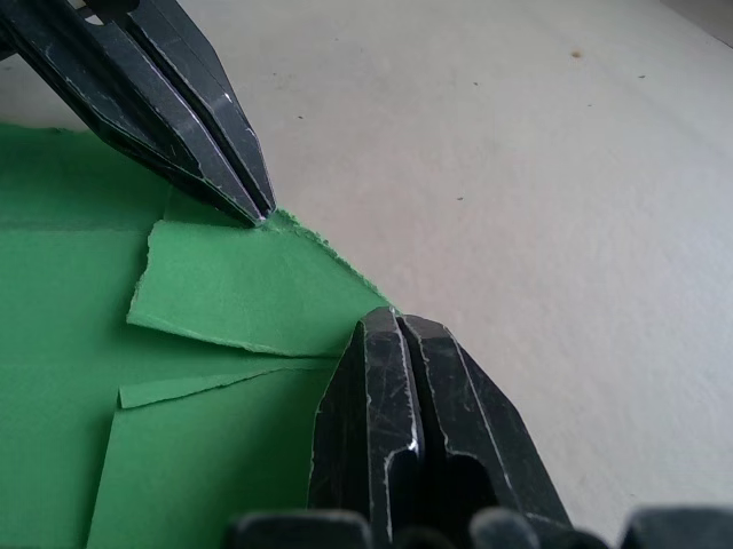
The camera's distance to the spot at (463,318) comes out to 11 centimeters.
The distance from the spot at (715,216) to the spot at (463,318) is 9 centimeters.
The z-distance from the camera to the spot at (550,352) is 11 centimeters.
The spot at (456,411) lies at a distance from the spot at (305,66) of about 13 centimeters.
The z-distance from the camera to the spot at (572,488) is 9 centimeters.
